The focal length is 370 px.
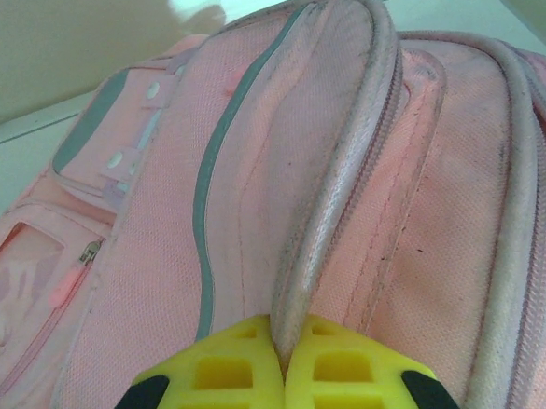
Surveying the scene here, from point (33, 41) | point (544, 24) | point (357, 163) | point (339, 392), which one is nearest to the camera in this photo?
point (339, 392)

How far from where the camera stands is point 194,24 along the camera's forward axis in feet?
1.38

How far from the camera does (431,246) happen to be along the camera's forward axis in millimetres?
97

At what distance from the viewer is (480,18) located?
0.49 metres

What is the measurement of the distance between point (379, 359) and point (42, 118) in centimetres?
43.7

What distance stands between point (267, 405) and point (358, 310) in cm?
4.6

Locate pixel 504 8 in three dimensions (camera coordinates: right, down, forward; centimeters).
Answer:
(32.6, -27.6, 50.1)

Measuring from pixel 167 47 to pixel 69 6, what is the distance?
0.11 m

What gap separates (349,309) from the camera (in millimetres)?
95

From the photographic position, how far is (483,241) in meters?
0.09

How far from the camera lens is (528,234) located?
0.09m

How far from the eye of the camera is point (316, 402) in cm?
5.7

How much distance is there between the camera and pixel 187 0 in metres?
0.39

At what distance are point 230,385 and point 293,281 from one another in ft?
0.08

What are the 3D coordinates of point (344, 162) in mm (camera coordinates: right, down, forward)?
(16, -10, 84)

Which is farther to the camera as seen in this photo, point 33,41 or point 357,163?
point 33,41

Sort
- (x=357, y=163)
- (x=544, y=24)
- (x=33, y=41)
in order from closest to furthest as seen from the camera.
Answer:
(x=357, y=163) < (x=33, y=41) < (x=544, y=24)

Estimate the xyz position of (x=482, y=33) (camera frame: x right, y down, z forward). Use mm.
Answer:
(282, -231, 480)

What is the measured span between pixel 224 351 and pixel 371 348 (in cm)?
2.9

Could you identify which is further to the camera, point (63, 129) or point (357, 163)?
point (63, 129)

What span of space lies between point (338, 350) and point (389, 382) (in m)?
0.01

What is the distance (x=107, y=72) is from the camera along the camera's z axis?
415mm
